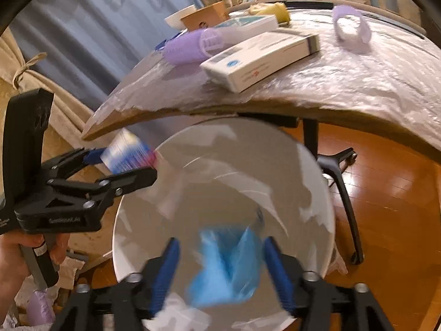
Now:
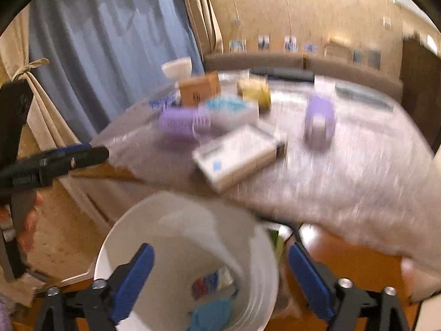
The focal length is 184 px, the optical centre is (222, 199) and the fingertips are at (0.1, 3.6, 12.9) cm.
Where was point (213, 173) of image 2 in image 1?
[229, 69]
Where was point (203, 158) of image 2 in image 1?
[214, 61]
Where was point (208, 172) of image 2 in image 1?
[221, 71]
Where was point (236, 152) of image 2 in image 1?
[254, 47]
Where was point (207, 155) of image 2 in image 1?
[219, 58]
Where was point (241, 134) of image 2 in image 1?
[260, 36]
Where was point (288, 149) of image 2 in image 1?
[321, 49]
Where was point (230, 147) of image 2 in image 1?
[247, 45]
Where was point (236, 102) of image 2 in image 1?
[248, 17]
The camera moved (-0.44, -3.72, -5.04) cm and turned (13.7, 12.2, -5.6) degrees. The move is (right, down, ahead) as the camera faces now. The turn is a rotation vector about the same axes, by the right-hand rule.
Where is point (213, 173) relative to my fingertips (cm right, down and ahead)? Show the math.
Same point in image 1: (229, 69)
Lens distortion: too large to triangulate
Depth by eye ≈ 16.8 cm
Right of the camera = (x - centre x) * depth / focal length = (213 - 222) * 16.8 / 184 = -0.8 cm
Down from the camera = (y - centre y) * depth / focal length = (173 - 199) * 16.8 / 184 = -2.4 cm
From the fingertips = (right, down, depth) - fingertips = (-0.8, -2.4, 16.8) - (0.1, 3.6, 12.9) = (-0.9, -6.0, 3.9) cm
Is that point where the fingertips would close? no
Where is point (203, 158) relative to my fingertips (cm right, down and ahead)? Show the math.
Same point in image 1: (214, 61)
Lens distortion: too large to triangulate
Depth by eye ≈ 18.4 cm
Right of the camera = (x - centre x) * depth / focal length = (203 - 222) * 18.4 / 184 = -1.9 cm
Down from the camera = (y - centre y) * depth / focal length = (158 - 199) * 18.4 / 184 = -4.1 cm
From the fingertips = (right, down, depth) - fingertips = (-1.9, -4.1, 18.4) - (0.1, 3.6, 12.9) = (-2.0, -7.7, 5.5) cm
Is that point where the fingertips would close? no
